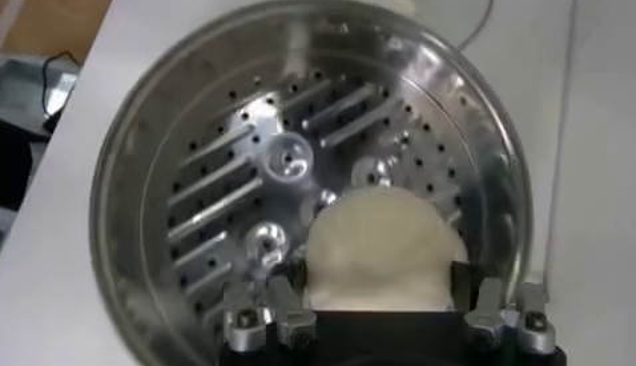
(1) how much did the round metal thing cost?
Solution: the photo doesn't show a price, so i can't tell.
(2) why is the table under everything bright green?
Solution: it isn't green, the table is white.
(3) Which has the larger distance to the camera, the spot at pixel <544, 69> or the spot at <258, 172>?
Solution: The spot at pixel <544, 69>
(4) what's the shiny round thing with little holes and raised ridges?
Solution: a metal steamer pan
